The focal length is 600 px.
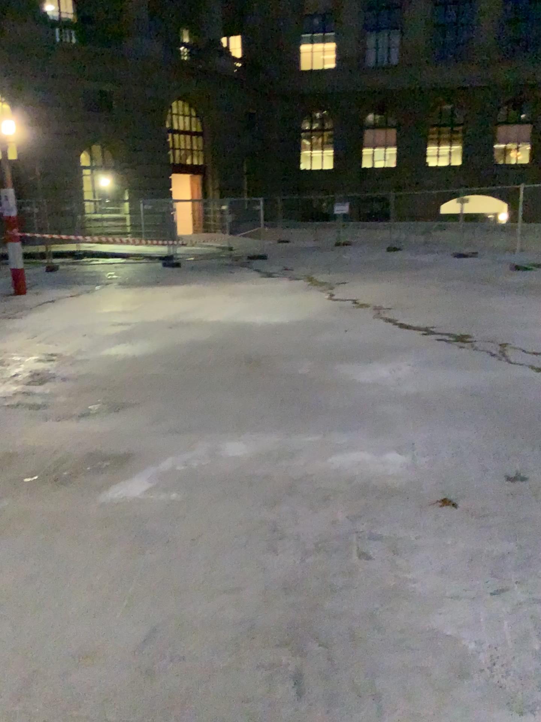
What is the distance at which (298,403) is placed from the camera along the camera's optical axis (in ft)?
15.4

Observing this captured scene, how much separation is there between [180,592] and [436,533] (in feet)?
3.97

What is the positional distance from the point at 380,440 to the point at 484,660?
2.03 meters

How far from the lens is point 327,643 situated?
206 centimetres

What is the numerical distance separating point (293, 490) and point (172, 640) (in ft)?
4.19

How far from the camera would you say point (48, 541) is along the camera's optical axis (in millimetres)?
2734

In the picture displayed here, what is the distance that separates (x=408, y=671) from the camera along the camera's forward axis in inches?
76.1

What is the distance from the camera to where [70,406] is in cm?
466

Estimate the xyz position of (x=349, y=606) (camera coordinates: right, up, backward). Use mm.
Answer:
(302, -956, -2252)

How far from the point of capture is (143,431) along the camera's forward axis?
413 centimetres

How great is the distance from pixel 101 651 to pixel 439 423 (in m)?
2.91

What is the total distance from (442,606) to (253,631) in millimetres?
721

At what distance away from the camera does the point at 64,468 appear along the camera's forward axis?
11.7ft

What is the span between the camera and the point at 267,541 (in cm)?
272

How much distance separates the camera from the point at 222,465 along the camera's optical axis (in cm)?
359

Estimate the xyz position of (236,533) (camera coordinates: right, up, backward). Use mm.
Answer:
(-154, -846, -2803)

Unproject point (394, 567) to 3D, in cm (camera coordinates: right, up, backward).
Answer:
(53, -90, -250)

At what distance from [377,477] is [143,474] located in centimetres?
135
